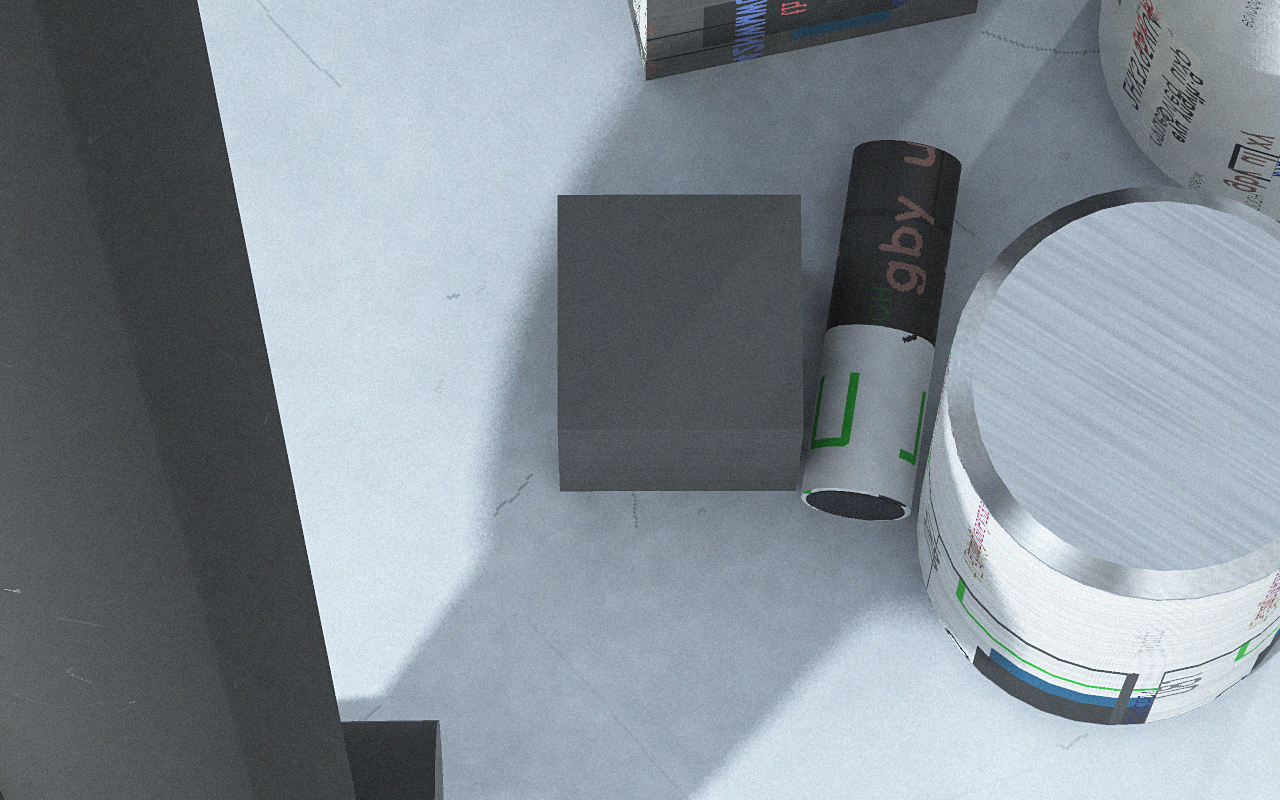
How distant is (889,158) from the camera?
107.3 centimetres

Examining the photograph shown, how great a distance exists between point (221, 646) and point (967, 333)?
0.322 m

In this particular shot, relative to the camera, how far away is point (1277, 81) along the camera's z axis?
1.011 metres

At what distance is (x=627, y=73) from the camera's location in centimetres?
109.9

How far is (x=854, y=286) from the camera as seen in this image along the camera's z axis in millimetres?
1068

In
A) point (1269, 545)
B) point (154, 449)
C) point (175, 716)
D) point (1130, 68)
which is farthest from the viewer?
point (1130, 68)

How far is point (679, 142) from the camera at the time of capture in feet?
3.593

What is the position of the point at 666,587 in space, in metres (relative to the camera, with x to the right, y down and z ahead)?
(0.005, 0.036, 1.072)

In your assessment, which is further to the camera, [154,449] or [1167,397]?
[1167,397]

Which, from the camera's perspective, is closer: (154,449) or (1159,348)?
(154,449)

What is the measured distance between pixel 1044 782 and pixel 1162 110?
0.421 ft

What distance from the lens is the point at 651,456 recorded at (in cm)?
105.2

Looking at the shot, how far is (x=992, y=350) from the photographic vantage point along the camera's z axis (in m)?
0.970

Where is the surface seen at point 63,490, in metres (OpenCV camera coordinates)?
(-0.060, 0.009, 0.588)

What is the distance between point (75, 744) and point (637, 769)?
1.227ft

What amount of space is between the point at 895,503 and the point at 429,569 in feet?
0.295

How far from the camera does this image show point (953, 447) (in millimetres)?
974
